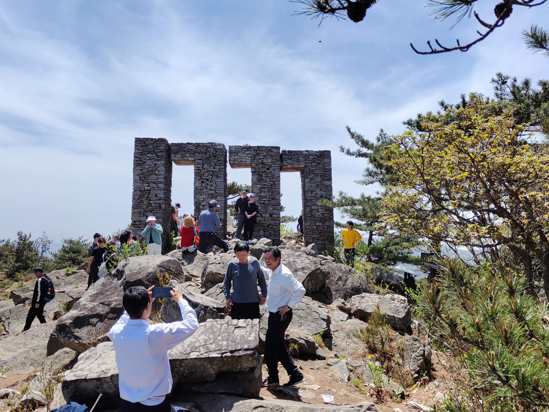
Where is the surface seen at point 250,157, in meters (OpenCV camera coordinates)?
(-0.86, -1.72, 13.75)

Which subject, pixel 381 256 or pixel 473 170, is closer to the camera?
pixel 473 170

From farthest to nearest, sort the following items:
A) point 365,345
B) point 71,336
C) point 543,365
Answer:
point 365,345 > point 71,336 > point 543,365

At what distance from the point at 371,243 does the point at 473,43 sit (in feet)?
43.2

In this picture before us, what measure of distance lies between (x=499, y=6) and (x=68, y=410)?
4734mm

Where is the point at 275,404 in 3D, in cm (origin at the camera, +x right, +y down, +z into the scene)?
(0, 190, 377)

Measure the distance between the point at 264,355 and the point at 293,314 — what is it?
1.45 metres

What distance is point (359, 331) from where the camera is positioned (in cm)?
700

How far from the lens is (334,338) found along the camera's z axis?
690cm

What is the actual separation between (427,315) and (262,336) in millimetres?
2776

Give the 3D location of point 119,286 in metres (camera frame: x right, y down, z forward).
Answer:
(-2.58, 1.34, 6.41)

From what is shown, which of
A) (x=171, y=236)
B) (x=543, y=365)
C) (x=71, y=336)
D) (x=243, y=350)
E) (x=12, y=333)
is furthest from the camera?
(x=171, y=236)

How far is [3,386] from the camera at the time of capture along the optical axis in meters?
6.22

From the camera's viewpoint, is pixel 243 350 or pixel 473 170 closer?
pixel 243 350

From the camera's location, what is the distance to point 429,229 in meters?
7.23

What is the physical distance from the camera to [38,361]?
712cm

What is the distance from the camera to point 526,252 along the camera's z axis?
5796mm

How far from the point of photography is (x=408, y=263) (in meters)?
14.5

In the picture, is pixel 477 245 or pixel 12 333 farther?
pixel 12 333

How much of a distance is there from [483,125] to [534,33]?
145cm

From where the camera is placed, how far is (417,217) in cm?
739

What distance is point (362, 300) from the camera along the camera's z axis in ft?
26.6

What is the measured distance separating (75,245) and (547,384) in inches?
906
